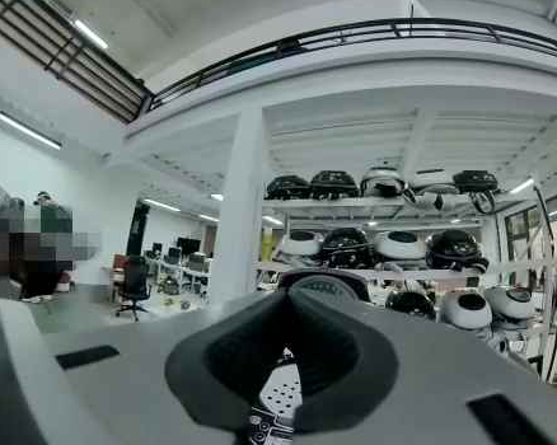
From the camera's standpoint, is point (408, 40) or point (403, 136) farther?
point (403, 136)

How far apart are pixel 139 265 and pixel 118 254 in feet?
2.077

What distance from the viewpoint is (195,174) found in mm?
3771

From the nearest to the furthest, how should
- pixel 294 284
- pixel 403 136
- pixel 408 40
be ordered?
pixel 294 284, pixel 408 40, pixel 403 136

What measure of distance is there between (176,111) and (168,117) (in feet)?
0.709

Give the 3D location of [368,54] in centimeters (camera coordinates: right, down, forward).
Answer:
(66.1, -122.7, 101.1)

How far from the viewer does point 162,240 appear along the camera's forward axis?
228.61 inches

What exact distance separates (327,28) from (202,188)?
3.795m

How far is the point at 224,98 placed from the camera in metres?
1.607

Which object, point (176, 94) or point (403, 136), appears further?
point (176, 94)

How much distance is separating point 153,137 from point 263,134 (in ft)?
5.198

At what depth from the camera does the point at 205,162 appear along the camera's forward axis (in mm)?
3123

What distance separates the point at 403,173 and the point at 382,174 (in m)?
1.773

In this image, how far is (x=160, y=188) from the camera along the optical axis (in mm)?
4983

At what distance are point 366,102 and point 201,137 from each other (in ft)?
5.760

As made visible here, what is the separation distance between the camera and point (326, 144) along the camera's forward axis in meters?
2.291

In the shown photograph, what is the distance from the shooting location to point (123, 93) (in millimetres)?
2254

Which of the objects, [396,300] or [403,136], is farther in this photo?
[403,136]

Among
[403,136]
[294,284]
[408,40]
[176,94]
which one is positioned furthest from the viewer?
[176,94]

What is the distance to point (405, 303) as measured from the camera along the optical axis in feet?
3.414

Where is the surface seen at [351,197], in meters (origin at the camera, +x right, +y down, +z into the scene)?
(0.473, -0.154, 1.185)

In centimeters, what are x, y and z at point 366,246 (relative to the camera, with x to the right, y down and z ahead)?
(54.6, 15.5, 113.4)

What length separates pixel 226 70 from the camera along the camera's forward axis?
2.079 m
